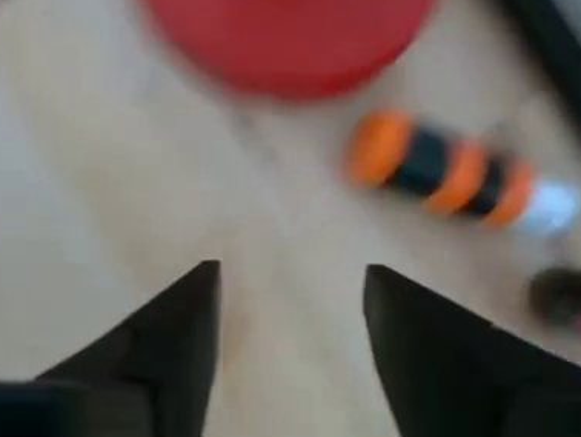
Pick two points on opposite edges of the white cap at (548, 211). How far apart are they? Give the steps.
True size ≈ 2.9 cm
Opposite edges: (537, 234), (564, 183)
Size in pixels = sqrt((564 - 537)^2 + (234 - 183)^2) = 58 px
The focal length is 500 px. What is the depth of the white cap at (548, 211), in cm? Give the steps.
Depth = focal length * true size / size in pixels = 500 * 2.9 / 58 = 25.0 cm
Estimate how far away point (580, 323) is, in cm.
21.4
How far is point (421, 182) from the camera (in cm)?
21.8
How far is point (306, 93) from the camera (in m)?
0.226
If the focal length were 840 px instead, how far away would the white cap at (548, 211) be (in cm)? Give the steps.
Depth = focal length * true size / size in pixels = 840 * 2.9 / 58 = 42.0 cm
